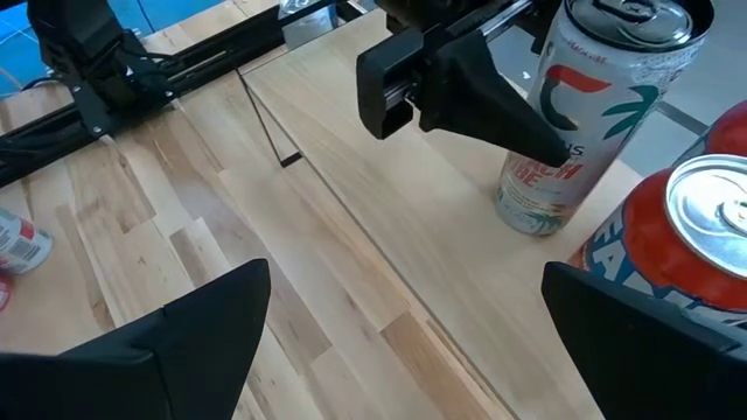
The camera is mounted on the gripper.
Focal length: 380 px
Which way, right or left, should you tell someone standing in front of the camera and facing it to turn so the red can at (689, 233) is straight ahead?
left
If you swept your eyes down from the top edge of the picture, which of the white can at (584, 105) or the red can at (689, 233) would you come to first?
the white can
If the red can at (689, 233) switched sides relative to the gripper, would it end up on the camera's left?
yes
